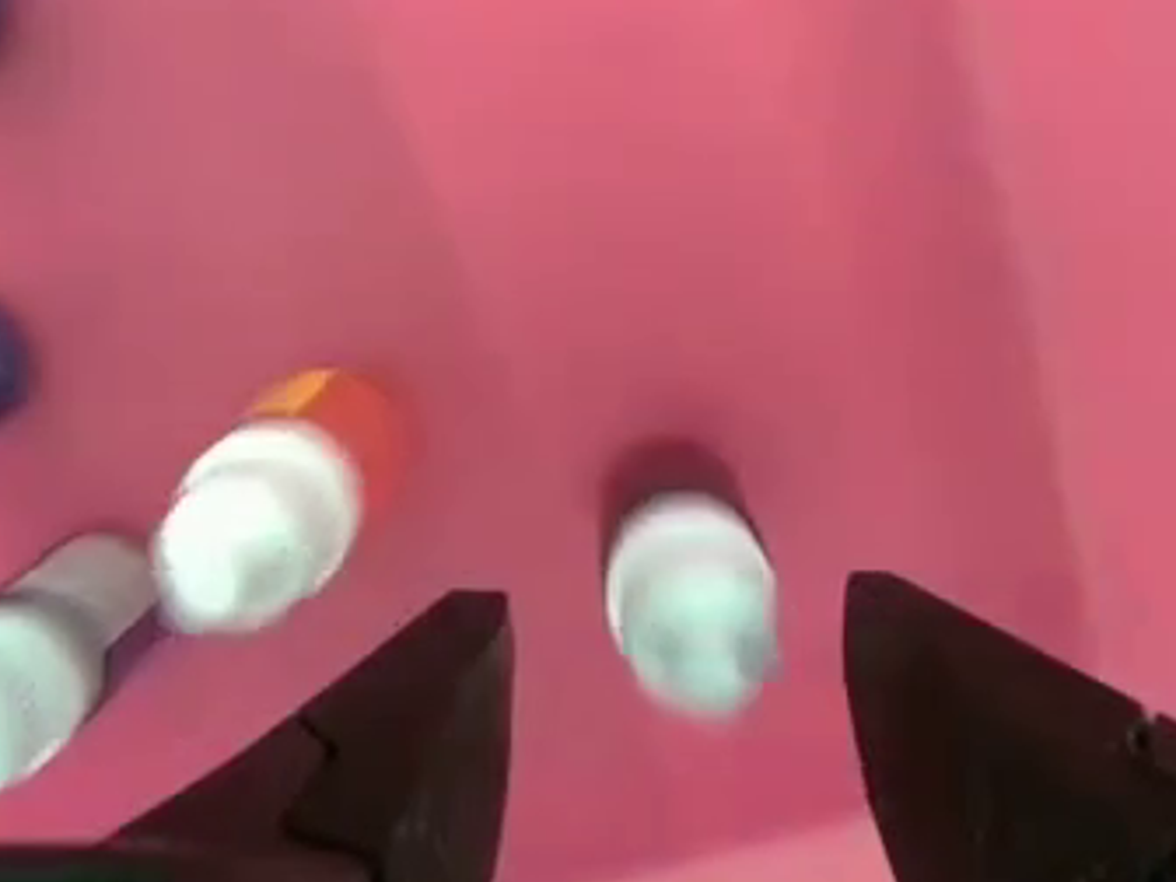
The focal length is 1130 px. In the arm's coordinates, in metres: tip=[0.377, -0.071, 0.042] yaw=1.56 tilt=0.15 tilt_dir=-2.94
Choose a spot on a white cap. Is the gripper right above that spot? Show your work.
White cap: pixel (687, 568)
Where the gripper would land: (679, 596)
Gap right in the picture ≈ 0.001 m
Gap up in the picture ≈ 0.002 m
Picture right, in the arm's axes = (cos(yaw), sin(yaw)) = (cos(1.56), sin(1.56)) = (0.011, 1.000)
Picture up, in the arm's axes = (-sin(yaw), cos(yaw)) = (-1.000, 0.011)
Move = gap right × picture right + gap up × picture up = 0.001 × (0.011, 1.000) + 0.002 × (-1.000, 0.011) = (-0.002, 0.001) m
Target = tip + move = (0.377, -0.071) + (-0.002, 0.001) = (0.375, -0.070) m
Distance to move = √((-0.002)² + 0.001²) = 0.002 m
Lined up (within 0.02 m)? 0.002 < 0.02, so yes
